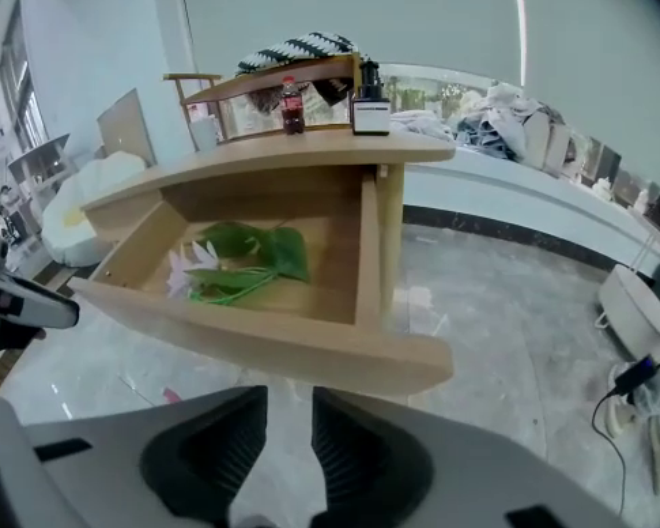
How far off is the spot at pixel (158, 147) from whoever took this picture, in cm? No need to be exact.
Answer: around 100cm
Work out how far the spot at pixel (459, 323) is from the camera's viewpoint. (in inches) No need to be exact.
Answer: around 23in
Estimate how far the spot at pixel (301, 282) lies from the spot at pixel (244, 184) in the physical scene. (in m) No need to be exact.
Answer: around 0.26m
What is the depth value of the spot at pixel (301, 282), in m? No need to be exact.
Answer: around 0.23m
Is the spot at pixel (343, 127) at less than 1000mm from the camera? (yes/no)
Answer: yes
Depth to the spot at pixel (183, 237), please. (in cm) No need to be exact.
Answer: around 31cm
